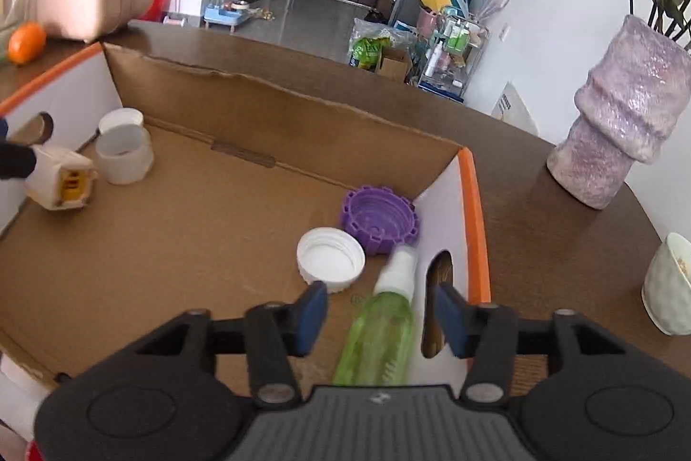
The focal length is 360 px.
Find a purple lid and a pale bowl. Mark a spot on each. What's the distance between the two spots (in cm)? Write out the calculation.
Purple lid: pixel (379, 219), depth: about 23.8 cm
Pale bowl: pixel (682, 286), depth: about 24.2 cm
Offset in the image plane: about 29.6 cm
Depth offset = 24.2 - 23.8 = 0.4 cm
Straight-line distance = sqrt(offset in the image plane^2 + depth offset^2) = sqrt(29.6^2 + 0.4^2) = 29.6 cm
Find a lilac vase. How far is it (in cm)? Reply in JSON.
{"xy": [624, 128], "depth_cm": 32.5}
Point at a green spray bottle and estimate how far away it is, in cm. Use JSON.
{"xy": [381, 329], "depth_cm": 16.9}
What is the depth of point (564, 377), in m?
0.056
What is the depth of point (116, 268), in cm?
16.4
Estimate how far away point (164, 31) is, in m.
0.405
